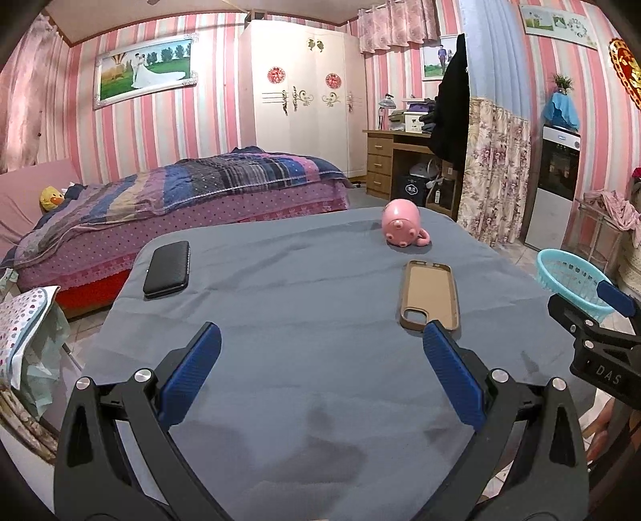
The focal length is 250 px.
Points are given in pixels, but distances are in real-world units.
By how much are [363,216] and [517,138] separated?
144.5 cm

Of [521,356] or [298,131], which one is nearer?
[521,356]

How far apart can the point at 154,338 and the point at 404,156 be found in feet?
8.34

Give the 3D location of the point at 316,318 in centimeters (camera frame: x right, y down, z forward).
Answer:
(-0.5, 7.5, 28.9)

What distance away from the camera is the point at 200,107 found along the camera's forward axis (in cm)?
232.2

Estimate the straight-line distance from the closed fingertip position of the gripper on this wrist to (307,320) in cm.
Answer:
16.1

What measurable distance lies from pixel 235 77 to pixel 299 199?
235.7cm

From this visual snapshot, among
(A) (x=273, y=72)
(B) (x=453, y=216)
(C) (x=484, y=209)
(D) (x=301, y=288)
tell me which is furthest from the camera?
(A) (x=273, y=72)

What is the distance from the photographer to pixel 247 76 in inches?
84.02

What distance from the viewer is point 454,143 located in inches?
59.05

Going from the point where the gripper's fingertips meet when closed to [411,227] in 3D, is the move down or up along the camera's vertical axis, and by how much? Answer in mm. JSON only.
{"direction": "up", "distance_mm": 83}

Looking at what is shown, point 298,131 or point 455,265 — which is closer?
point 455,265

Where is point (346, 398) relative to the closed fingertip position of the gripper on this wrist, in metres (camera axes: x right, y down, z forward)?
(0.023, 0.093, 0.063)

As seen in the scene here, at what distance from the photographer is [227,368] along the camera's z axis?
0.22m

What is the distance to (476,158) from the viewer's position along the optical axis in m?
1.01

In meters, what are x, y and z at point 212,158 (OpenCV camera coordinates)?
(-0.965, -0.856, 1.942)

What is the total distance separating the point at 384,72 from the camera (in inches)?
96.23

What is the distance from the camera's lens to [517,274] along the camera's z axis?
34.0 centimetres

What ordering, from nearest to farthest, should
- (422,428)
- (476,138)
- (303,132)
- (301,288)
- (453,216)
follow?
(422,428) → (301,288) → (476,138) → (453,216) → (303,132)

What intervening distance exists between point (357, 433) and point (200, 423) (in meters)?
0.14

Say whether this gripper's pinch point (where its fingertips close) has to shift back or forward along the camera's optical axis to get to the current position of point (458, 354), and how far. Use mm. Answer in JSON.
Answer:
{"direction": "back", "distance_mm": 52}

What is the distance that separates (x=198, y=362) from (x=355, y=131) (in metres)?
3.32

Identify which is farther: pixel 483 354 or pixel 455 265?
pixel 455 265

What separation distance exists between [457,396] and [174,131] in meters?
3.20

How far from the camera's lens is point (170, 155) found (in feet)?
7.77

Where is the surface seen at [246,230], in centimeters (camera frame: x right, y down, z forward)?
(-15.7, -5.2, 50.6)

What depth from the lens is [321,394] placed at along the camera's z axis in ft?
0.65
